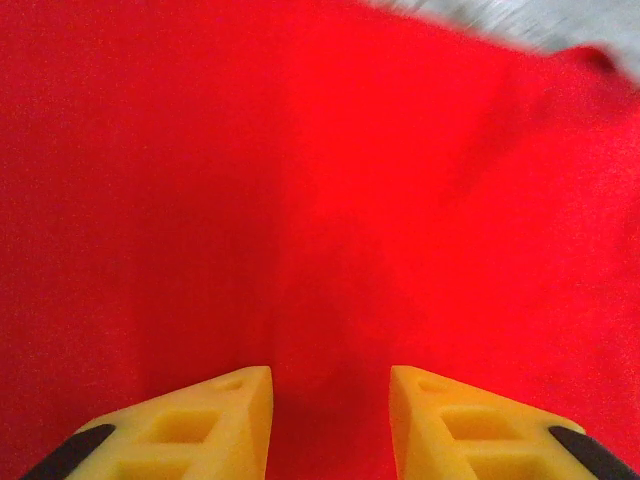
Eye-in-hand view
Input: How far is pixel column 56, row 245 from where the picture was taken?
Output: 92 mm
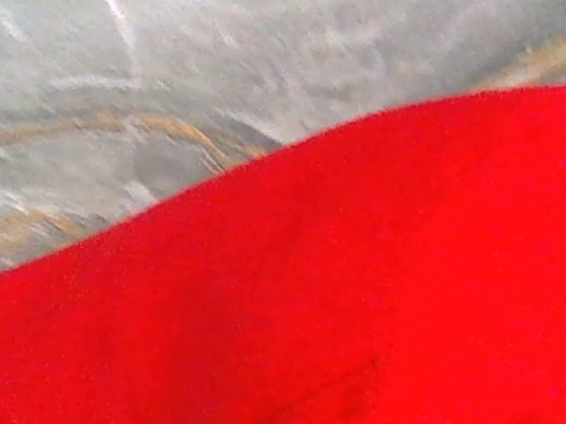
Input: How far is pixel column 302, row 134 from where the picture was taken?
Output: 137 mm
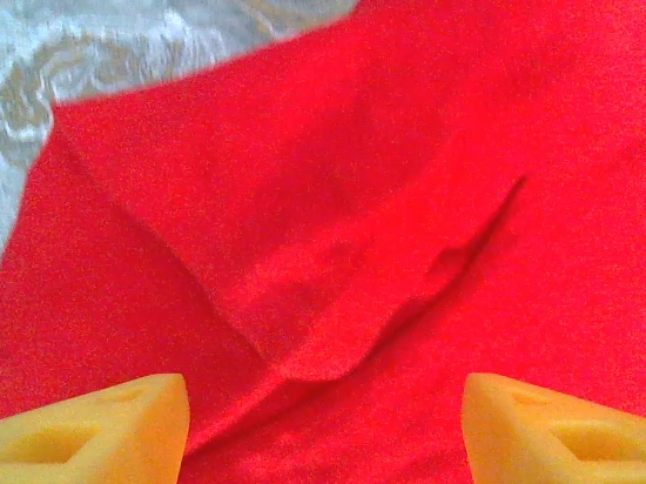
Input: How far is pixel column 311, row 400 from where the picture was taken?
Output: 125 mm
